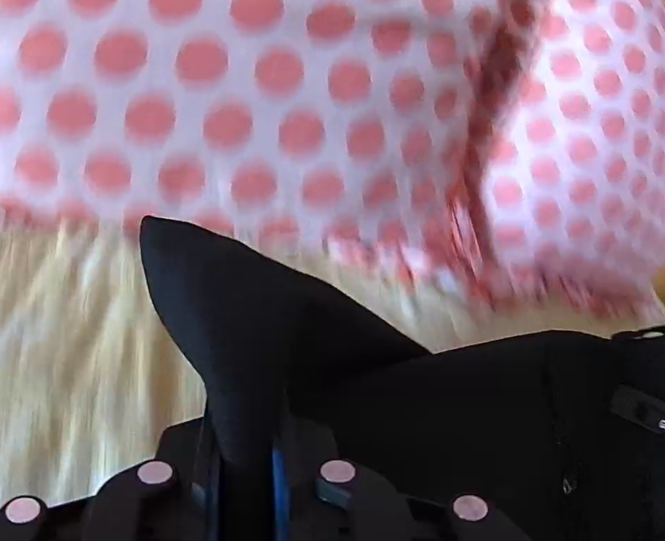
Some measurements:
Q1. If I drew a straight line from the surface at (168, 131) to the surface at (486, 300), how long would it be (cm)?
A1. 27.4

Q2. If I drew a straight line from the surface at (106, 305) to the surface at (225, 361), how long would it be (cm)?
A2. 14.5

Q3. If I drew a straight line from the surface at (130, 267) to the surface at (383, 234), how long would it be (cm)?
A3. 18.0

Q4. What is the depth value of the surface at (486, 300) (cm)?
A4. 34.6

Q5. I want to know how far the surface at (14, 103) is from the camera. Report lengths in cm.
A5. 17.9

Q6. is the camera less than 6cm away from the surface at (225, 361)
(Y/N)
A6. N

